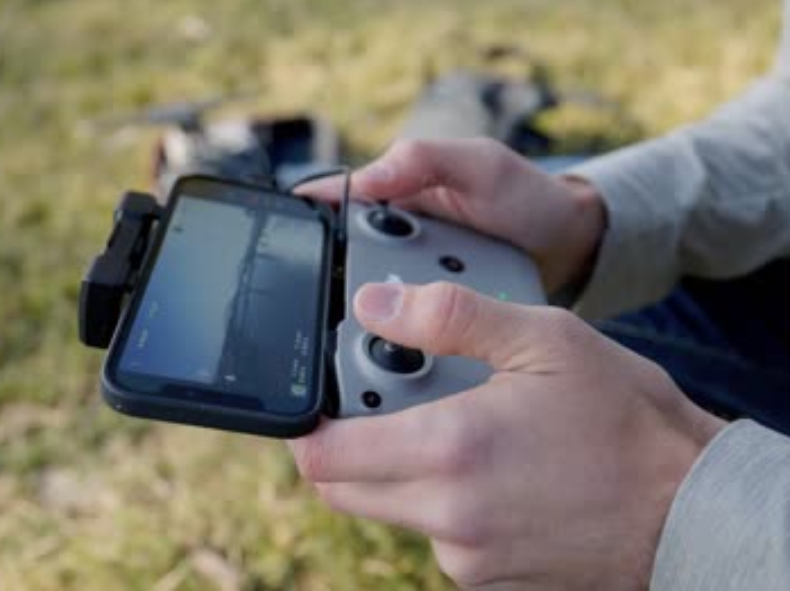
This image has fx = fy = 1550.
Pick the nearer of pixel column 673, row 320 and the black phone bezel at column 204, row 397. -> That's the black phone bezel at column 204, row 397.
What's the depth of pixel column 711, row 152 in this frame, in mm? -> Maybe 929 mm.
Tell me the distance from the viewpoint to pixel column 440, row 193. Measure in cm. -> Its depth is about 85.6 cm.
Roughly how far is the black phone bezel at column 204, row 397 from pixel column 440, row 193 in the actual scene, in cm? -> Around 22.9 cm, point to point.
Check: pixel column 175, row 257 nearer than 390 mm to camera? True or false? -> false
